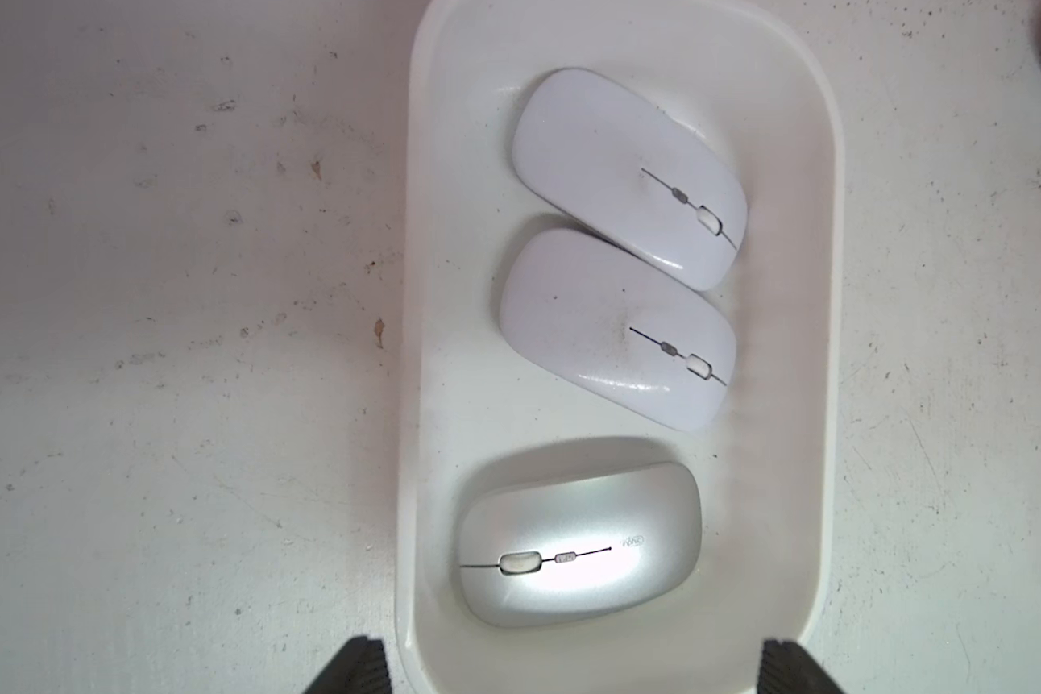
Could you tell me how long the silver mouse near 578,543 is in the real world? Measure in mm.
Answer:
107 millimetres.
How wide is the silver mouse near 578,543 from the gripper's point of view? Measure in mm.
Answer:
55 millimetres.
